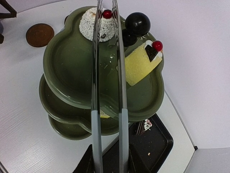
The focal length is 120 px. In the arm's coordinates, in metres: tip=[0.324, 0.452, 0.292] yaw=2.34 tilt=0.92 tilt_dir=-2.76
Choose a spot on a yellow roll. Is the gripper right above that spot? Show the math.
Yellow roll: pixel (138, 64)
Where the gripper would land: (69, 136)
Offset right in the image ≈ 0.041 m
Offset up in the image ≈ 0.094 m
Image right, in the arm's axes = (cos(yaw), sin(yaw)) = (cos(2.34), sin(2.34)) = (-0.696, 0.718)
Image up, in the arm's axes = (-sin(yaw), cos(yaw)) = (-0.718, -0.696)
Move = offset right × image right + offset up × image up = 0.041 × (-0.696, 0.718) + 0.094 × (-0.718, -0.696) = (-0.096, -0.036) m
Target = tip + move = (0.324, 0.452) + (-0.096, -0.036) = (0.228, 0.416) m
Distance to move = √((-0.096)² + (-0.036)²) = 0.103 m
Lined up (within 0.02 m)? 0.103 ≥ 0.02, so no
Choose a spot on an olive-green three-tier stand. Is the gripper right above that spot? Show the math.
Olive-green three-tier stand: pixel (69, 69)
Where the gripper would land: (69, 136)
Offset right in the image ≈ -0.038 m
Offset up in the image ≈ 0.089 m
Image right, in the arm's axes = (cos(yaw), sin(yaw)) = (cos(2.34), sin(2.34)) = (-0.696, 0.718)
Image up, in the arm's axes = (-sin(yaw), cos(yaw)) = (-0.718, -0.696)
Move = offset right × image right + offset up × image up = -0.038 × (-0.696, 0.718) + 0.089 × (-0.718, -0.696) = (-0.037, -0.089) m
Target = tip + move = (0.324, 0.452) + (-0.037, -0.089) = (0.287, 0.363) m
Distance to move = √((-0.037)² + (-0.089)²) = 0.096 m
Lined up (within 0.02 m)? 0.096 ≥ 0.02, so no
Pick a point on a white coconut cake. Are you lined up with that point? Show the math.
White coconut cake: pixel (88, 27)
Where the gripper would land: (69, 136)
Offset right in the image ≈ -0.024 m (measured parallel to the ground, though from here the point appears right of the landing spot)
Offset up in the image ≈ 0.150 m
Image right, in the arm's axes = (cos(yaw), sin(yaw)) = (cos(2.34), sin(2.34)) = (-0.696, 0.718)
Image up, in the arm's axes = (-sin(yaw), cos(yaw)) = (-0.718, -0.696)
Move = offset right × image right + offset up × image up = -0.024 × (-0.696, 0.718) + 0.150 × (-0.718, -0.696) = (-0.091, -0.122) m
Target = tip + move = (0.324, 0.452) + (-0.091, -0.122) = (0.233, 0.330) m
Distance to move = √((-0.091)² + (-0.122)²) = 0.152 m
Lined up (within 0.02 m)? 0.152 ≥ 0.02, so no
